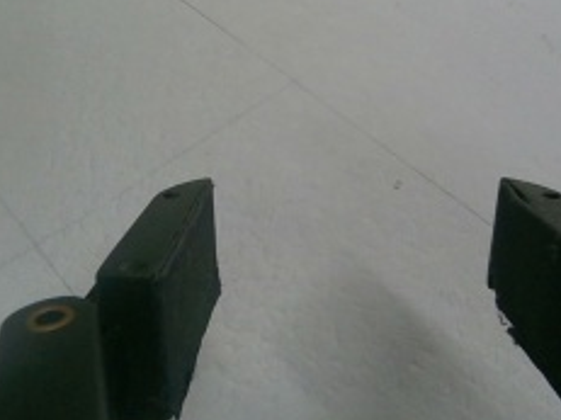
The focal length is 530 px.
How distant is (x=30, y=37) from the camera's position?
0.188 m

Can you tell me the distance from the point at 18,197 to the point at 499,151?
141 mm

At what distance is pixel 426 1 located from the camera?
203 millimetres

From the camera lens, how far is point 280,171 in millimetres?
155

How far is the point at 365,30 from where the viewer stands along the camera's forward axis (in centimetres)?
19.2

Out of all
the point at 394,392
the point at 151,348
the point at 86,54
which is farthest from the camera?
the point at 86,54

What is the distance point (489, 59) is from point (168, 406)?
0.164 m

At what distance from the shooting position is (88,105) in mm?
169

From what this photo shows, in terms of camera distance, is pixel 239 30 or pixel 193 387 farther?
pixel 239 30

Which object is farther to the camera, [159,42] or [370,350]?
[159,42]

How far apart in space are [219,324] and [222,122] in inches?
2.59

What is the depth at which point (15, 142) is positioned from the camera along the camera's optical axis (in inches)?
6.31

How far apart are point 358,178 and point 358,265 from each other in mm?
29

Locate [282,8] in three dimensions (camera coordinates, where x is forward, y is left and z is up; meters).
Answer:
(0.199, -0.001, 0.077)

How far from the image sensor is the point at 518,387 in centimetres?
11.9

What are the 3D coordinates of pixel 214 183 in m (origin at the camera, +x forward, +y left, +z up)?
(0.152, 0.018, 0.008)

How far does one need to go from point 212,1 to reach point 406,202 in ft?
0.369

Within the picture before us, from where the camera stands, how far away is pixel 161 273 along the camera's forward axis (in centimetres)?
7.0

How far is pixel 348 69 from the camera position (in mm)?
180

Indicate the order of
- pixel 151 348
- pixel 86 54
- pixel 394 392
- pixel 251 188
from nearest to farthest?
pixel 151 348
pixel 394 392
pixel 251 188
pixel 86 54

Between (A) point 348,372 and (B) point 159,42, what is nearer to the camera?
(A) point 348,372

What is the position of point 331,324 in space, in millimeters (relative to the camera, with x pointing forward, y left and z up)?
(128, -12, -27)
